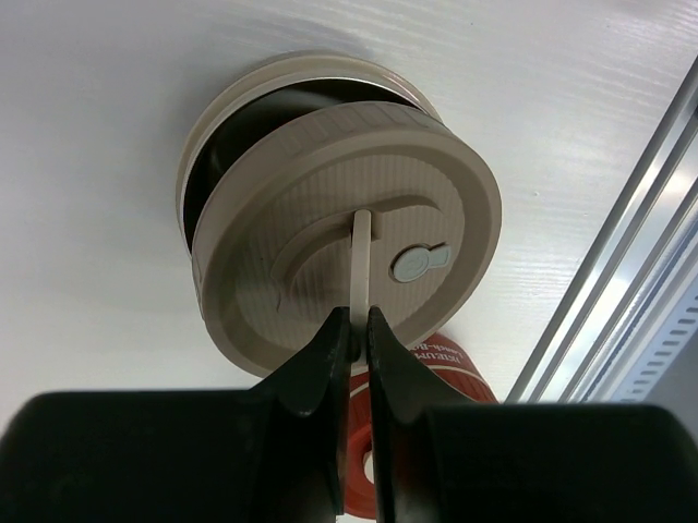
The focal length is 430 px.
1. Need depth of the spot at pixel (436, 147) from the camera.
5.0in
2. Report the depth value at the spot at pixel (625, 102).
8.7in
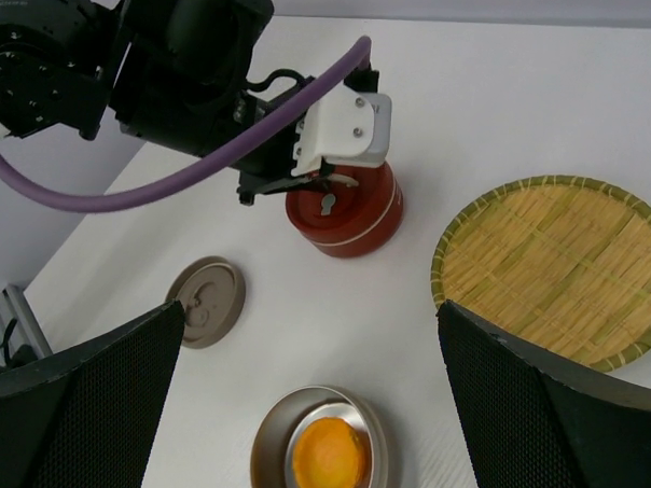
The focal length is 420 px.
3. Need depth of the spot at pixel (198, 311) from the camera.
20.4in
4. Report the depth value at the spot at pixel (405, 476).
12.9in
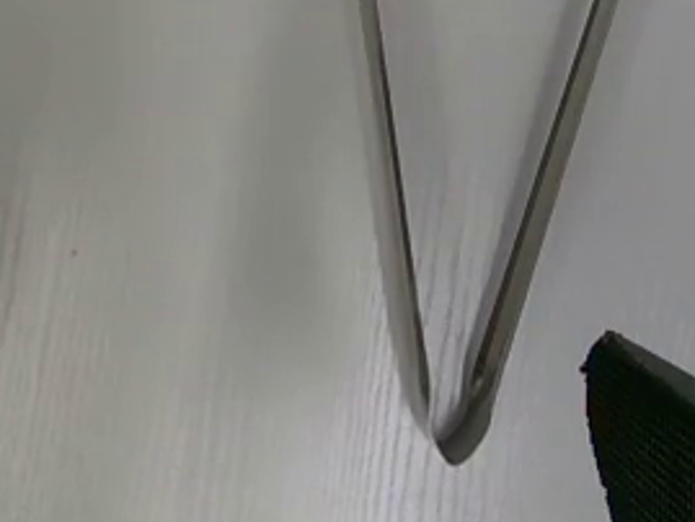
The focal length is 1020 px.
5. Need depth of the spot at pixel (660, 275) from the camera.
12.8in
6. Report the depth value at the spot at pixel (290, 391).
12.5in
